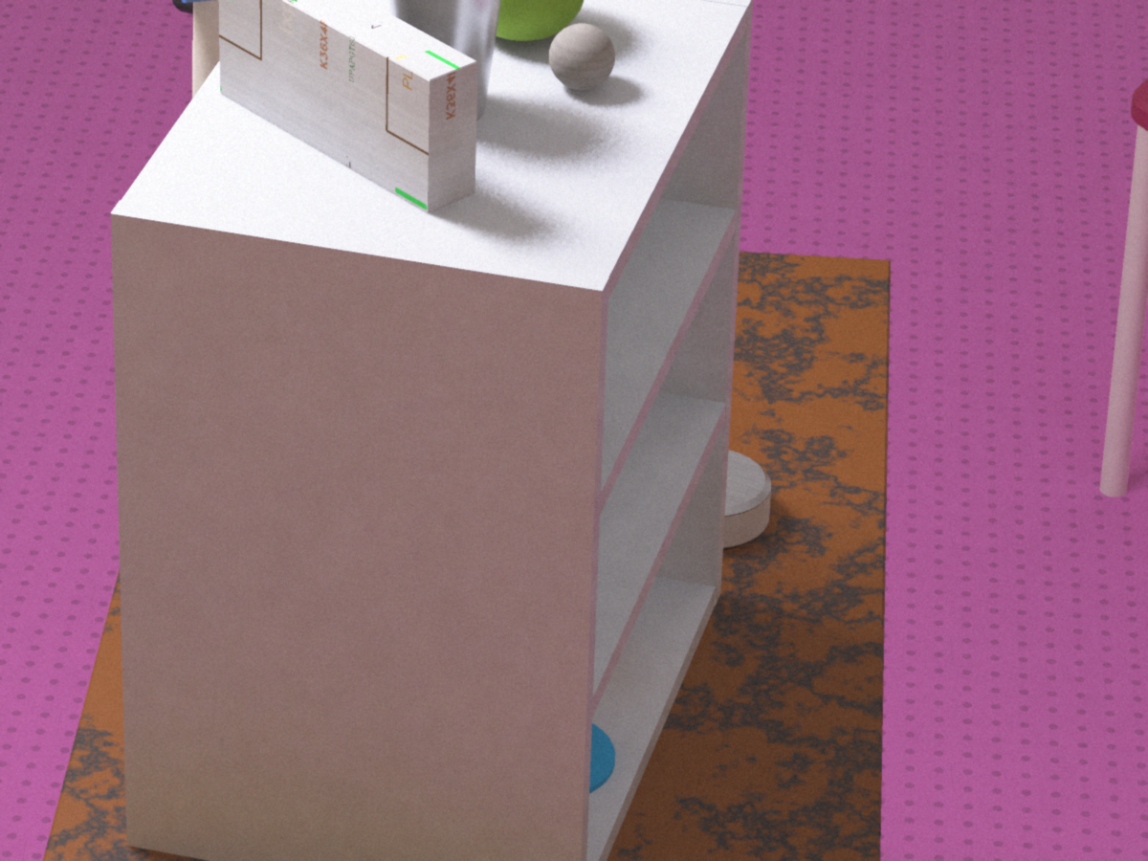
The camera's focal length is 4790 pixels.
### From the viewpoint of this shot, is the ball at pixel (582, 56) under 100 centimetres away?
No.

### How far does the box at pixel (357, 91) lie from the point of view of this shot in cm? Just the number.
275

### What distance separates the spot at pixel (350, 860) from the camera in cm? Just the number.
293

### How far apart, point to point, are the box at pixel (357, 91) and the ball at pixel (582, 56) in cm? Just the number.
16

